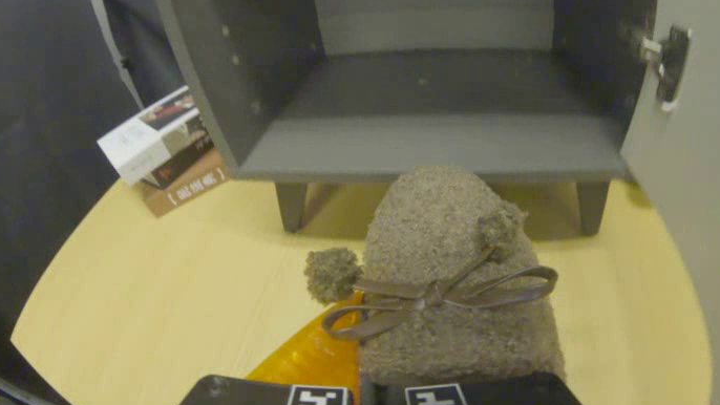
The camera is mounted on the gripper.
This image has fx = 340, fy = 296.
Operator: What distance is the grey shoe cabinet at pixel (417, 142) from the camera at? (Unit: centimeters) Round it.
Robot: 28 cm
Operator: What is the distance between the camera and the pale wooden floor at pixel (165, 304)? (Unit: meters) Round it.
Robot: 0.34 m
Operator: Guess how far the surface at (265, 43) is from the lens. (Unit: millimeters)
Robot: 309 mm
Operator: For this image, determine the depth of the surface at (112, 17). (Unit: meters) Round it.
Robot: 0.61 m
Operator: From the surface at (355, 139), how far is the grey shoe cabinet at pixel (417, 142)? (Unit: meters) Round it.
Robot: 0.06 m
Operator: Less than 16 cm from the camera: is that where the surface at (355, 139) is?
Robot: no
